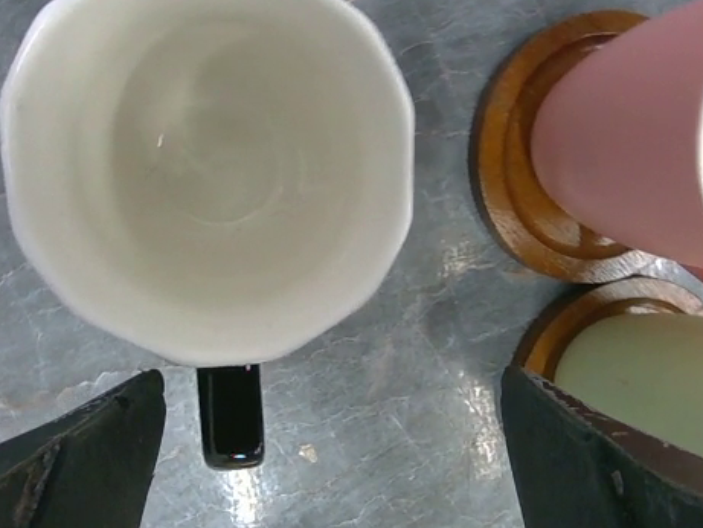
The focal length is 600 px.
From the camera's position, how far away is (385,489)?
0.266 meters

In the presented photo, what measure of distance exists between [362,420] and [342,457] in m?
0.019

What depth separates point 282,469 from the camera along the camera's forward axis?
0.833ft

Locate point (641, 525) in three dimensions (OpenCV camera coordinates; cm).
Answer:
(3.8, 3.4, 7.6)

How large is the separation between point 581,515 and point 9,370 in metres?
0.212

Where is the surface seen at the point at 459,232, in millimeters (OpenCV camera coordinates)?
(45, -13, 254)

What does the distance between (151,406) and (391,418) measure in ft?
0.478

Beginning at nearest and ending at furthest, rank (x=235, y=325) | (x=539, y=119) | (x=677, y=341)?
(x=235, y=325)
(x=677, y=341)
(x=539, y=119)

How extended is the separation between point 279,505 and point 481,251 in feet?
0.465

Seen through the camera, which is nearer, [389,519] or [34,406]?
[34,406]

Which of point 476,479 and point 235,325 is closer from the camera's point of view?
point 235,325

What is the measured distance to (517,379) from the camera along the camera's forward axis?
13.1 centimetres

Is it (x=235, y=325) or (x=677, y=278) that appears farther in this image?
(x=677, y=278)

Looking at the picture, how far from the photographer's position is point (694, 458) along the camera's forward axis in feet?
0.284

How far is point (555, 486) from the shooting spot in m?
0.106

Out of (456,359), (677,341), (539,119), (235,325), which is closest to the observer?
(235,325)

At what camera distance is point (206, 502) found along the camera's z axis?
249 millimetres

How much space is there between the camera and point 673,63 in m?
0.157

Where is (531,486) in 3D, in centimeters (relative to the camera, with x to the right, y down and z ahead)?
(3.7, 4.5, 11.9)

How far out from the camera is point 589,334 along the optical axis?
254 mm

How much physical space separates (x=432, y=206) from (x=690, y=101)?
0.115 metres

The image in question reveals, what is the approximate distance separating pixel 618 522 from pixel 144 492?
0.320 ft

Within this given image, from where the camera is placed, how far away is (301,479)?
0.842 ft
